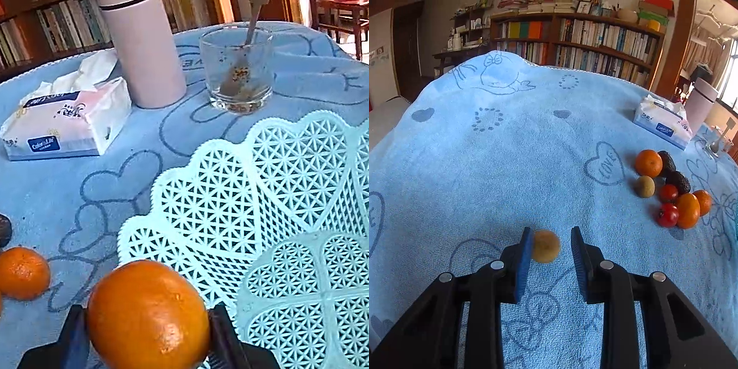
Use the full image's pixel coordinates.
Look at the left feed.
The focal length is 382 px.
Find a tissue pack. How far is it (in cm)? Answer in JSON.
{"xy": [65, 123], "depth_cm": 35.0}
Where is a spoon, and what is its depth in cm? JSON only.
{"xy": [235, 70], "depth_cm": 32.8}
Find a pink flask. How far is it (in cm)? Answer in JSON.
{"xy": [140, 39], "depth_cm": 35.8}
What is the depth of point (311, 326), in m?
0.183
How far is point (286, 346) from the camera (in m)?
0.181
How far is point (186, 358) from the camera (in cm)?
10.3
